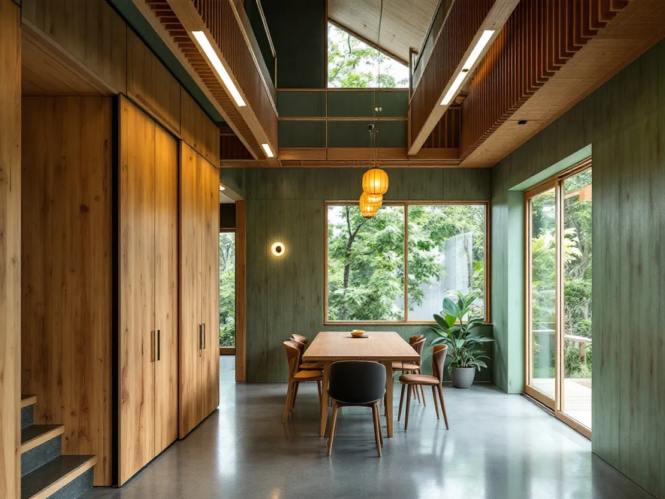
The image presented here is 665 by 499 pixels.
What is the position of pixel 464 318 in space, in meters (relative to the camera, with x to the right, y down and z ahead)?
(1.99, 1.05, 8.14)

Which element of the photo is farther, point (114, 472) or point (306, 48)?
point (306, 48)

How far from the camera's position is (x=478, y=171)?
26.9ft

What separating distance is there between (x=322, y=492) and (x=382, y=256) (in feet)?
15.5

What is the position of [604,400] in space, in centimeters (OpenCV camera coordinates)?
(229, 127, 454)

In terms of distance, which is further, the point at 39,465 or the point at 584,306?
the point at 584,306

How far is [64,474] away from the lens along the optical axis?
10.9ft

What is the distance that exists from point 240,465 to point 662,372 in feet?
10.6

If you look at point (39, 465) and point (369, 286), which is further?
point (369, 286)

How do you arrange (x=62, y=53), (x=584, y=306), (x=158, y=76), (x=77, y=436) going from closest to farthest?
(x=62, y=53) → (x=77, y=436) → (x=158, y=76) → (x=584, y=306)

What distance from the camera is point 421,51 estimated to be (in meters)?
6.14

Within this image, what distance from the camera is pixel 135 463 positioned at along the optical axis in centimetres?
402

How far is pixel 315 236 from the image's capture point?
8185mm

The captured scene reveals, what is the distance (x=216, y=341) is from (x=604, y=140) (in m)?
4.56

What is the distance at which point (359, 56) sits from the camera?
8.48 metres

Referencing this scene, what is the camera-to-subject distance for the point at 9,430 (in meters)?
2.49

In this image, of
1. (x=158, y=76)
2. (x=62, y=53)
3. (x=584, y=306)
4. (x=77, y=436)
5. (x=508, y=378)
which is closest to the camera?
(x=62, y=53)

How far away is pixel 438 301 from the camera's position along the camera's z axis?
8131 millimetres

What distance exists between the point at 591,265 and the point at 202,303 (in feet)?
12.9

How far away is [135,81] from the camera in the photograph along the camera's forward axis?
4.02 meters

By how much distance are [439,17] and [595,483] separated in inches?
165

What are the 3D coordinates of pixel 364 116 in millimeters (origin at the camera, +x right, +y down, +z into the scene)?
(448, -1886, 7585)

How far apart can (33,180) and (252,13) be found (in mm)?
5463
